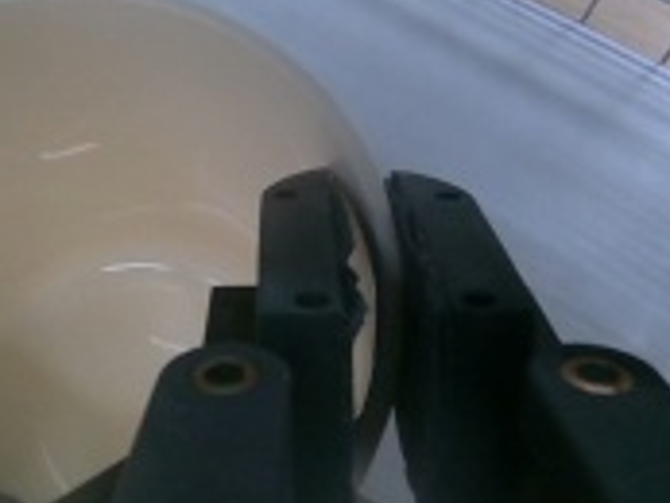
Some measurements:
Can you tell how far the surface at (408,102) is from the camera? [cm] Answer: Roughly 23.1 cm from the viewpoint.
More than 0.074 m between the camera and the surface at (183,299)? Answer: yes
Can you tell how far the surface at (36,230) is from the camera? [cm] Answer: Around 17.2 cm.
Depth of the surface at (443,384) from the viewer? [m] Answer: 0.081 m.
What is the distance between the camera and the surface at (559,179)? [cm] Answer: 22.6 cm.
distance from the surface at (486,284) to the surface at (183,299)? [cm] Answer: Roughly 10.7 cm.
